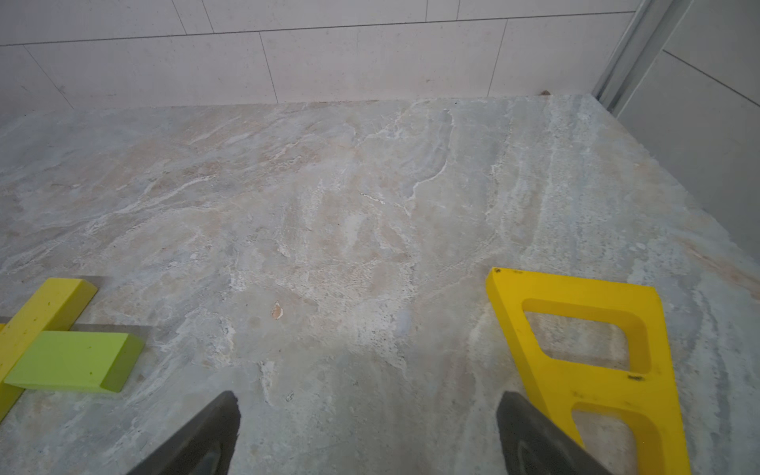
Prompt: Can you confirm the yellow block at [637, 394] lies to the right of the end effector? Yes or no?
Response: Yes

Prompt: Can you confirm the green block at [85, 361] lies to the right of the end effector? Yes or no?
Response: No

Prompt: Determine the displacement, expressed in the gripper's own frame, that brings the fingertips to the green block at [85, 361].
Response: Left by 17.4 centimeters; down by 4.1 centimeters; forward by 5.3 centimeters.

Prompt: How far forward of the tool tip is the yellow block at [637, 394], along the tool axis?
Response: Approx. 3.1 centimeters.

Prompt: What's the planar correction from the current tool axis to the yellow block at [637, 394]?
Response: Right by 14.0 centimeters; down by 3.6 centimeters.

